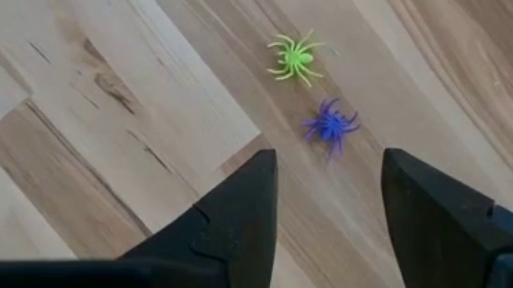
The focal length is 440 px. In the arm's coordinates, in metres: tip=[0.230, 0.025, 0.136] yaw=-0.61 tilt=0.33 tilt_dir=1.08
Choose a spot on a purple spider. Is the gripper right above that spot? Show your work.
Purple spider: at (330, 124)
Going straight down, the gripper lands at: (322, 115)
Gap right in the image ≈ 0.005 m
Gap up in the image ≈ -0.005 m
Image right, in the arm's axes = (cos(yaw), sin(yaw)) = (cos(-0.61), sin(-0.61)) = (0.820, -0.573)
Image up, in the arm's axes = (-sin(yaw), cos(yaw)) = (0.573, 0.820)
Move = gap right × image right + gap up × image up = 0.005 × (0.820, -0.573) + (-0.005) × (0.573, 0.820) = (0.001, -0.007) m
New position = tip + move = (0.230, 0.025) + (0.001, -0.007) = (0.231, 0.018) m
Distance to move = √(0.001² + (-0.007)²) = 0.007 m
Lined up (within 0.02 m)? 0.007 < 0.02, so yes
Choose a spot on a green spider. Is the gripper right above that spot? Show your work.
Green spider: at (296, 56)
Going straight down, the gripper lands at: (322, 115)
Gap right in the image ≈ -0.015 m
Gap up in the image ≈ 0.034 m
Image right, in the arm's axes = (cos(yaw), sin(yaw)) = (cos(-0.61), sin(-0.61)) = (0.820, -0.573)
Image up, in the arm's axes = (-sin(yaw), cos(yaw)) = (0.573, 0.820)
Move = gap right × image right + gap up × image up = -0.015 × (0.820, -0.573) + 0.034 × (0.573, 0.820) = (0.007, 0.036) m
New position = tip + move = (0.230, 0.025) + (0.007, 0.036) = (0.237, 0.061) m
Distance to move = √(0.007² + 0.036²) = 0.037 m
Lined up (within 0.02 m)? 0.037 ≥ 0.02, so no
